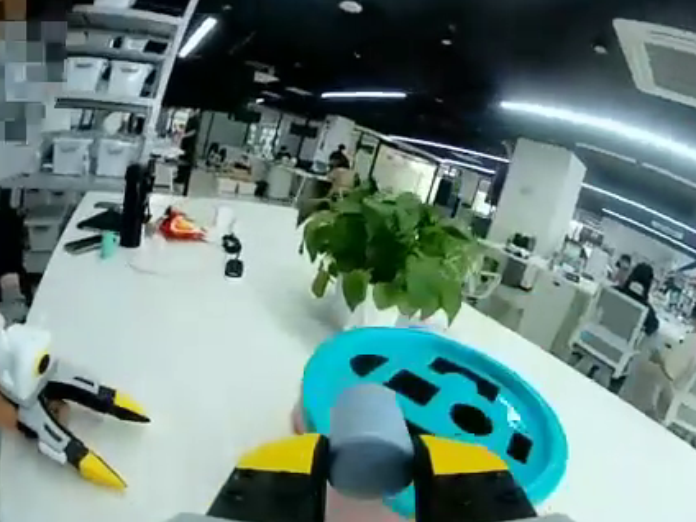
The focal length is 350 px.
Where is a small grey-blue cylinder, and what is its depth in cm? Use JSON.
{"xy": [371, 447], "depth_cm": 9.8}
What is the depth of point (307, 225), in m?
0.678
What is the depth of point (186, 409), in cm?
38.1
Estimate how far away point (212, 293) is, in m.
0.702
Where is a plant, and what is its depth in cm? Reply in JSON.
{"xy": [386, 243], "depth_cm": 59.9}
